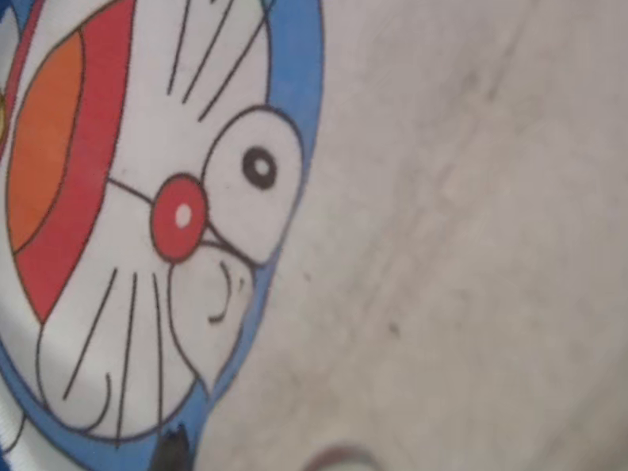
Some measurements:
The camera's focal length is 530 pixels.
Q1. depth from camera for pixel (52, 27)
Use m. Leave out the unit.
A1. 0.13

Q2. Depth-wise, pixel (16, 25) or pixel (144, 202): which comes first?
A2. pixel (144, 202)

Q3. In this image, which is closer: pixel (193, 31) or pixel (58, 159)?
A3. pixel (193, 31)

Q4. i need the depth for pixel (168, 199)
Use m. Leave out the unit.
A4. 0.11

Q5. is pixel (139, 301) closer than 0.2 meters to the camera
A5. Yes

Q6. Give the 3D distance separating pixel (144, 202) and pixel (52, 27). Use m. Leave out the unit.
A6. 0.06

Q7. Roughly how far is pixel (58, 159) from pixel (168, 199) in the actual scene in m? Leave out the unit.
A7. 0.04

